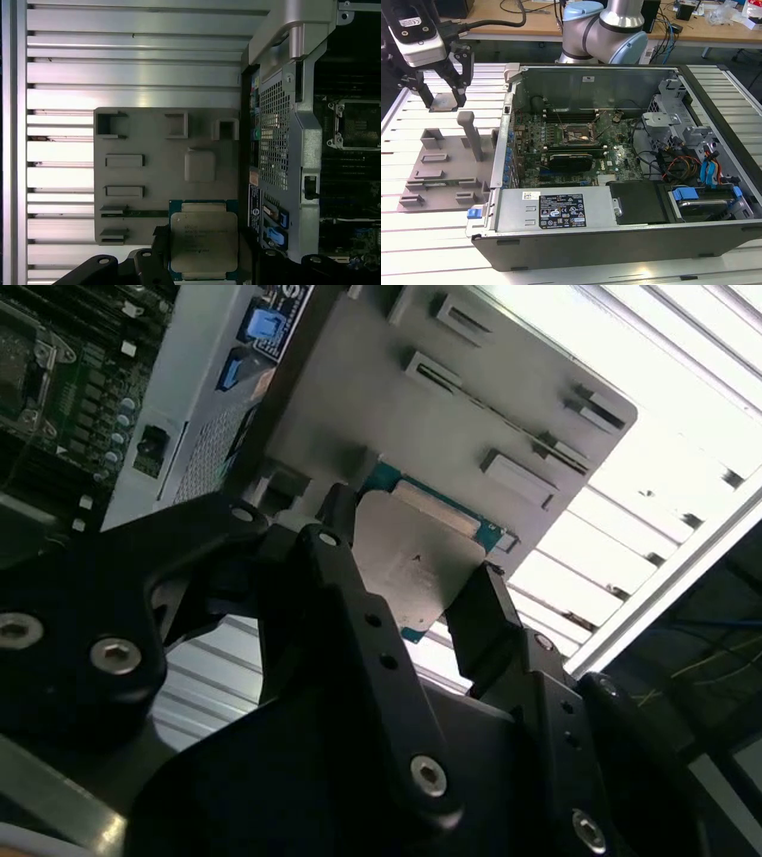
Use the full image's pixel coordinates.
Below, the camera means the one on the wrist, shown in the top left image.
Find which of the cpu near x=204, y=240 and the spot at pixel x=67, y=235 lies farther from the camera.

spot at pixel x=67, y=235

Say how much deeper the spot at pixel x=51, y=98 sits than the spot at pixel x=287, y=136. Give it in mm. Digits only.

130

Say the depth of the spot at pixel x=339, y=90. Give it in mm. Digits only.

346

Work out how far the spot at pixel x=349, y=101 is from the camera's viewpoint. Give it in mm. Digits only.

346

